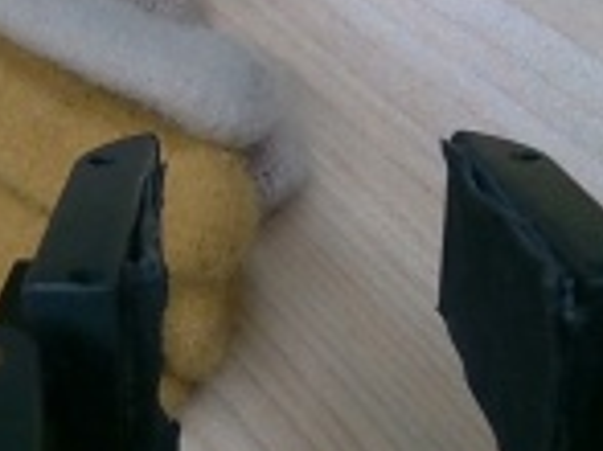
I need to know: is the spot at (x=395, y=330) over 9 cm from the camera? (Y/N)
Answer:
Y
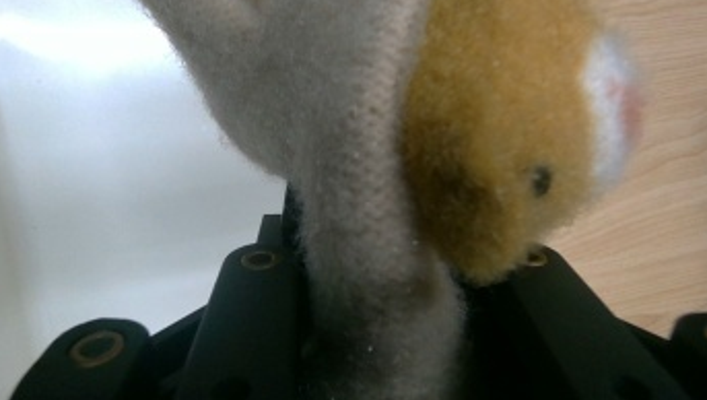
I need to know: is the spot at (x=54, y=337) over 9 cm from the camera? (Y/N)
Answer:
Y
